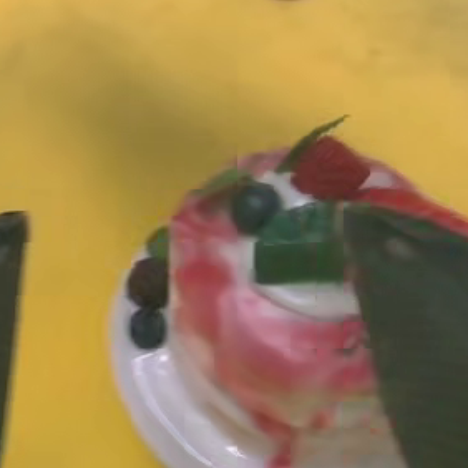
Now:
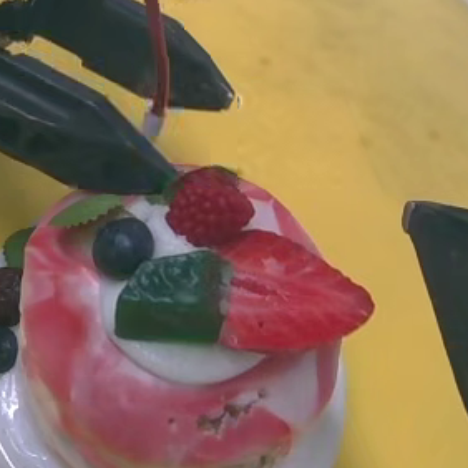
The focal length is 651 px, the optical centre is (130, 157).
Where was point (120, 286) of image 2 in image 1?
[256, 238]
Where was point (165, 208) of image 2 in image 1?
[289, 173]
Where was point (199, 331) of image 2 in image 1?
[327, 268]
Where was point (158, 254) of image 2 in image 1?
[287, 208]
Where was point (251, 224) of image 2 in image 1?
[368, 183]
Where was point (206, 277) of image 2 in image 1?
[330, 220]
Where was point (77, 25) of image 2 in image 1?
moved
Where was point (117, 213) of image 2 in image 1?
[247, 180]
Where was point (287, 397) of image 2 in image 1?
hidden
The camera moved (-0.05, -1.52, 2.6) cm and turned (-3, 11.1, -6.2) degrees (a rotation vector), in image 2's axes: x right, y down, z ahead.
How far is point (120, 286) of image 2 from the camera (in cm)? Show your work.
Same point in image 1: (256, 238)
Lens distortion: small
Corrected for the turn = (256, 238) rotated by (3, -11.1, 6.2) degrees = (121, 209)
Parallax in y = 209 − 286 = -77 px
Pixels from centre = 209 − 157 = 52 px
Depth = (focal length × move down − pixels from centre × move ahead) ÷ parallax = (651 × (-1.52) − 52 × 2.6) ÷ (-77) = (-989.52 − 135.2) ÷ (-77) = -1124.72 ÷ (-77) = 14.6 cm
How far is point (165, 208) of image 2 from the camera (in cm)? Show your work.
Same point in image 1: (289, 173)
Lens distortion: small
Corrected for the turn = (289, 173) rotated by (3, -11.1, 6.2) degrees = (159, 149)
Parallax in y = 149 − 208 = -59 px
Pixels from centre = 149 − 157 = -8 px
Depth = (focal length × move down − pixels from centre × move ahead) ÷ parallax = (651 × (-1.52) − (-8) × 2.6) ÷ (-59) = (-989.52 − (-20.8)) ÷ (-59) = -968.72 ÷ (-59) = 16.4 cm
